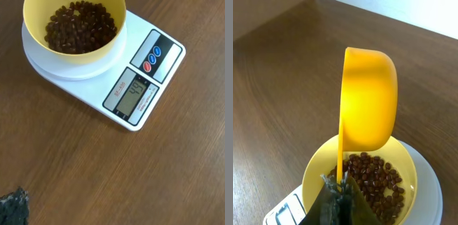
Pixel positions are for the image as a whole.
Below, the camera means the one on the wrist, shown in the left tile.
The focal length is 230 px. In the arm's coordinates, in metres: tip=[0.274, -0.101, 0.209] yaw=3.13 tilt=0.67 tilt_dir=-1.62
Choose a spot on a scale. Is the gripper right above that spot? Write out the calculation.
Scale: at (136, 94)
Going straight down, the gripper lands at: (130, 186)
Error right in the picture ≈ 0.007 m
Error up in the picture ≈ 0.125 m
Picture right, in the arm's axes = (cos(yaw), sin(yaw)) = (cos(3.13), sin(3.13)) = (-1.000, 0.012)
Picture up, in the arm's axes = (-sin(yaw), cos(yaw)) = (-0.012, -1.000)
Move = error right × picture right + error up × picture up = 0.007 × (-1.000, 0.012) + 0.125 × (-0.012, -1.000) = (-0.009, -0.125) m
New position = tip + move = (0.274, -0.101) + (-0.009, -0.125) = (0.265, -0.226) m
Length of the move = √((-0.009)² + (-0.125)²) = 0.125 m
Lined up (within 0.02 m)? 0.125 ≥ 0.02, so no
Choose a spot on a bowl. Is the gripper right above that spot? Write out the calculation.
Bowl: at (36, 25)
Going straight down, the gripper lands at: (130, 186)
Error right in the picture ≈ -0.119 m
Error up in the picture ≈ 0.193 m
Picture right, in the arm's axes = (cos(yaw), sin(yaw)) = (cos(3.13), sin(3.13)) = (-1.000, 0.012)
Picture up, in the arm's axes = (-sin(yaw), cos(yaw)) = (-0.012, -1.000)
Move = error right × picture right + error up × picture up = -0.119 × (-1.000, 0.012) + 0.193 × (-0.012, -1.000) = (0.117, -0.194) m
New position = tip + move = (0.274, -0.101) + (0.117, -0.194) = (0.391, -0.295) m
Length of the move = √(0.117² + (-0.194)²) = 0.227 m
Lined up (within 0.02 m)? 0.227 ≥ 0.02, so no
